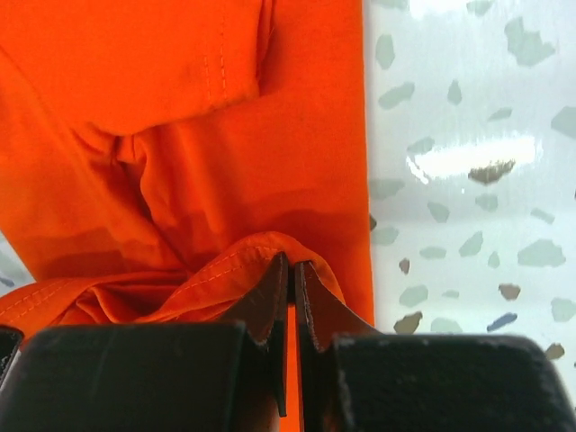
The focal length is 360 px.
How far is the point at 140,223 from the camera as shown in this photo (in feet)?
0.559

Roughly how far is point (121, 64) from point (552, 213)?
0.186 metres

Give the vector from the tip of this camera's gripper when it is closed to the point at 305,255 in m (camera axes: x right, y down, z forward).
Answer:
(0.006, -0.004, -0.006)

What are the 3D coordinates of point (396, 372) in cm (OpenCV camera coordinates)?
(0.9, 1.3, 3.1)

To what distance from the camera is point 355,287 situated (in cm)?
17.0

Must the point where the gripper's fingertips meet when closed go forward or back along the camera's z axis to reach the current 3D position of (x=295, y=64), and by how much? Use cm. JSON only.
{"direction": "back", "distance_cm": 1.8}

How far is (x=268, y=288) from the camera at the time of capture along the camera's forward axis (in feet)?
0.340

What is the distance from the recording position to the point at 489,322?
0.180 metres

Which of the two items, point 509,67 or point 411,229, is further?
point 411,229

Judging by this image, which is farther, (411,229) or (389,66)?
(411,229)

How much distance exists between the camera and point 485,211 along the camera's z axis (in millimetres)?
153

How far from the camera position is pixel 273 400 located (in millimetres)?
61

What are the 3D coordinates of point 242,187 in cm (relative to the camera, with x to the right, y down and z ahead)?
(-2.3, -1.5, 15.7)

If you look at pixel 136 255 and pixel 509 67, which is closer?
pixel 509 67

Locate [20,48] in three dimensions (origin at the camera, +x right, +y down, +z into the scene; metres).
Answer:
(-0.110, -0.070, 0.140)

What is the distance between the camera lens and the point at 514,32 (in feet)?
0.397

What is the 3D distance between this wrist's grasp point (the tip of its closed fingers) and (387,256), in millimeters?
51

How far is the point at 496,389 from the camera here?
0.030m

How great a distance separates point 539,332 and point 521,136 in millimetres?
106

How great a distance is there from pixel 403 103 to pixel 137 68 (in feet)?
0.340

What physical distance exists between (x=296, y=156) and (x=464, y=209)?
77 mm

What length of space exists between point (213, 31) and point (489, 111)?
0.349 ft

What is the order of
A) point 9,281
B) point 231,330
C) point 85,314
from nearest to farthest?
point 231,330
point 85,314
point 9,281

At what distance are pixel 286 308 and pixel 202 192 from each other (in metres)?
0.087

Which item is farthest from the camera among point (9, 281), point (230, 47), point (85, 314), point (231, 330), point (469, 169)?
point (9, 281)

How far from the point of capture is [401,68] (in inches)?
5.20

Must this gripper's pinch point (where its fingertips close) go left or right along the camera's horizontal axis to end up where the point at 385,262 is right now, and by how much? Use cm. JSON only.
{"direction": "right", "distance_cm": 4.6}
